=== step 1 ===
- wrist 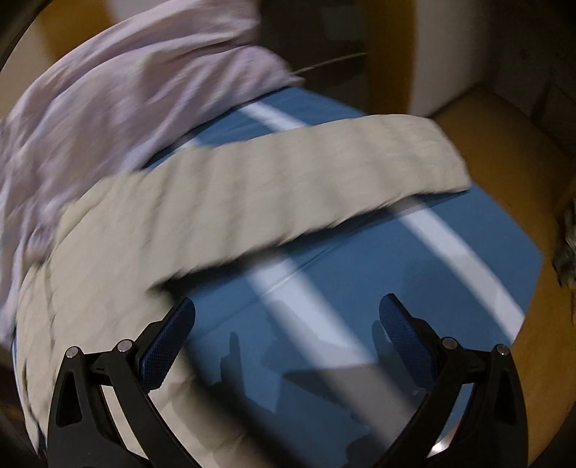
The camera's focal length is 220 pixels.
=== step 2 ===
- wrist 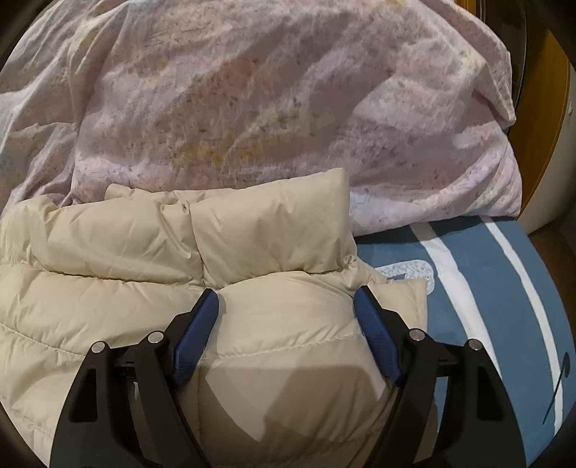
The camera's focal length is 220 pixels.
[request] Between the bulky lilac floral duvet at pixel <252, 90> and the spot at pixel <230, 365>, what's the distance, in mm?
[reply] roughly 144 mm
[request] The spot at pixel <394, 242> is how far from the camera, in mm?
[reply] roughly 171 mm
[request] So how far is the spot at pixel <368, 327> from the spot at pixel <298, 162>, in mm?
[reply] roughly 107 mm
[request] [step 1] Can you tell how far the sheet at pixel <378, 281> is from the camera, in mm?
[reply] roughly 168 mm
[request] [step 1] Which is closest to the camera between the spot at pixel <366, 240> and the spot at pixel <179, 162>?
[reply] the spot at pixel <366, 240>
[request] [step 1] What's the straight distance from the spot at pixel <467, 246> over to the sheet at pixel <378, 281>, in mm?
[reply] roughly 105 mm
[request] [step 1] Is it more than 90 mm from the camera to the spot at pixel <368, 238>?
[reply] yes
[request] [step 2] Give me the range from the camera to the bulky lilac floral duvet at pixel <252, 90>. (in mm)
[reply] roughly 107 mm
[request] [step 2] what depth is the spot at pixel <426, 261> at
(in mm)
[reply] roughly 159 mm
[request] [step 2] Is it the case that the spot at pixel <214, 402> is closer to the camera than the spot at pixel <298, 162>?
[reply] yes
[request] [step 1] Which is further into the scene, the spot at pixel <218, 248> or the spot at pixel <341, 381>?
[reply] the spot at pixel <218, 248>
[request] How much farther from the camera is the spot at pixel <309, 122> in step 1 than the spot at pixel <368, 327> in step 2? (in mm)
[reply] 204 mm
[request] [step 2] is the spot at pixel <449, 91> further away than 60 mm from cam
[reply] yes
